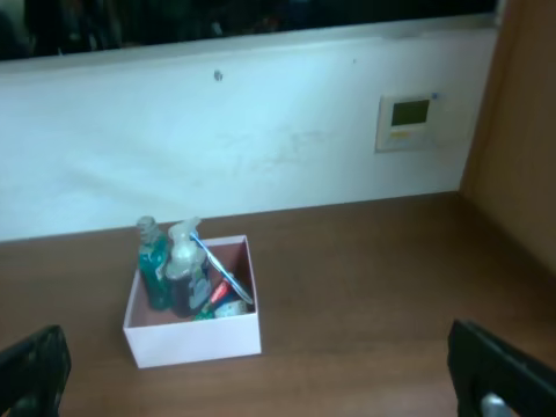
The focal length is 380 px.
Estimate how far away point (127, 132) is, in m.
0.796
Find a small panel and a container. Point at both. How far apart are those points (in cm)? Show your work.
Small panel: pixel (410, 114), depth ~ 82.1 cm
Container: pixel (194, 339), depth ~ 54.7 cm
Gap in the image plane ~ 59.0 cm
Depth gap = 82.1 - 54.7 = 27.4 cm
Distance = sqrt(gap in the image plane**2 + depth gap**2) = sqrt(59.0**2 + 27.4**2) = 65.1 cm
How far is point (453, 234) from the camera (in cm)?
79.7
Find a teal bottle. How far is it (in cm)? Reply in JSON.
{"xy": [151, 275], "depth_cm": 62.5}
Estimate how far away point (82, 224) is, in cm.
90.6
